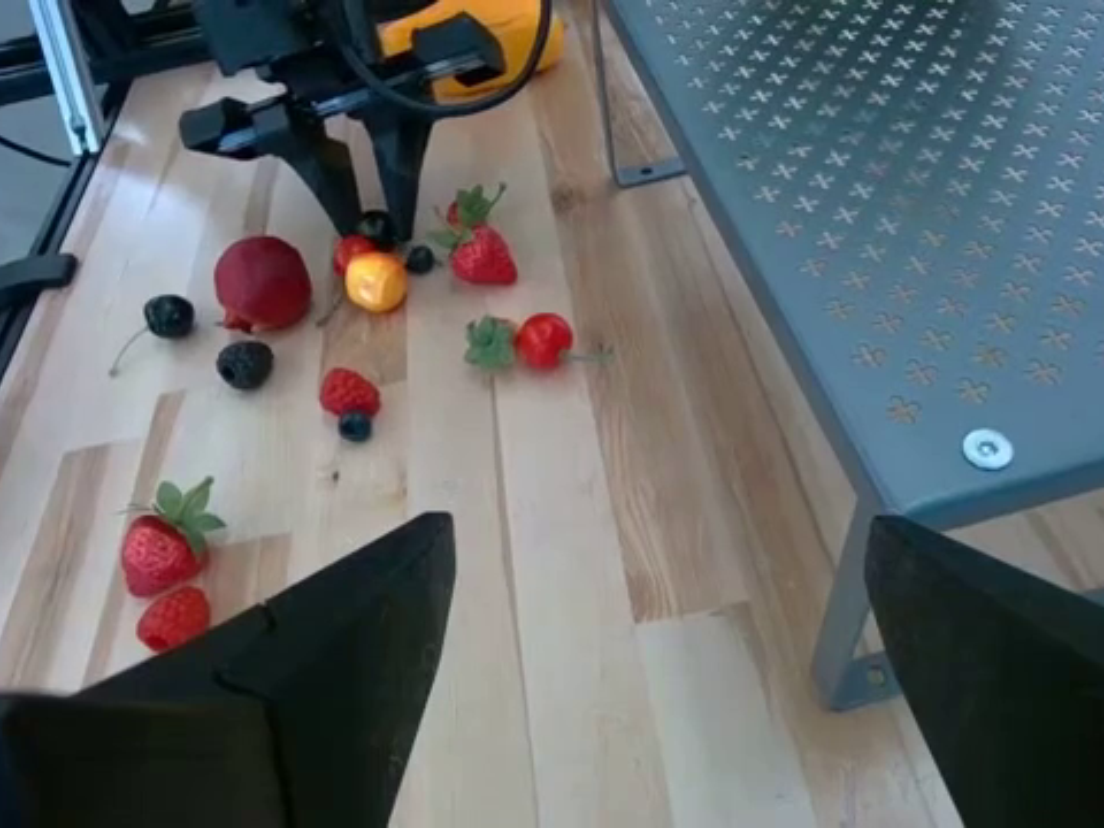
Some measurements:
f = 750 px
If someone pokes the left side of the small orange round fruit located at (373, 267) from the camera's perspective, does it slide closer or farther with respect to the red round fruit located at (541, 336)? closer
To slide the small orange round fruit located at (373, 267) to the nearest side edge of the photo, which way should it move, left or right? left
After applying np.flipud to the image, which would appear higher, the small red strawberry located at (173, 622) or the red round fruit located at (541, 336)? the small red strawberry
To grab the red round fruit located at (541, 336) from the side while staying clear of the small red strawberry located at (173, 622), approach from its right or left side, camera's view? right
Would swinging the camera right bring the small red strawberry located at (173, 622) closer to the middle of the image? no
